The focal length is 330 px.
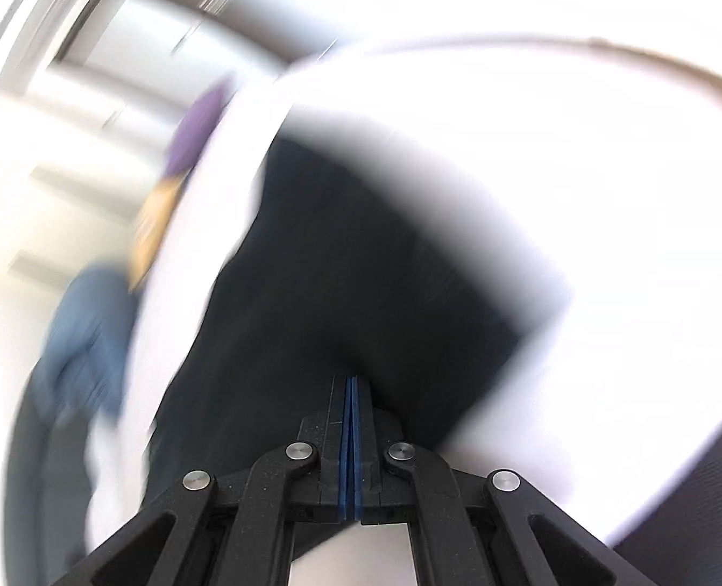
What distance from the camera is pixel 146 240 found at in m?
1.03

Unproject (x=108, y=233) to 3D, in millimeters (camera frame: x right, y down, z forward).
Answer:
(-2111, -527, 2151)

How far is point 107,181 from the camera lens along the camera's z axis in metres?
1.94

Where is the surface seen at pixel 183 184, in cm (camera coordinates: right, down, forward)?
(-65.0, -40.6, 104.6)

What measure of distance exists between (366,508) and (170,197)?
49.35 inches

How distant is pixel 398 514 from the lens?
63 millimetres

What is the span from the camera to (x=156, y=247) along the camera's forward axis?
1.05m

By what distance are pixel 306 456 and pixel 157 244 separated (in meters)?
1.24

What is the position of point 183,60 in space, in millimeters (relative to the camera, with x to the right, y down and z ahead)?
(-1720, -2302, 2281)

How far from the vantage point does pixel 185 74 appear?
238.4cm

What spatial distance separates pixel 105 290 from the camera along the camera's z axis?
1184 millimetres

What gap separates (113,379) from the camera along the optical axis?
35.33 inches

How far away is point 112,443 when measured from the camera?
89.0cm

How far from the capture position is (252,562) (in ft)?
0.13
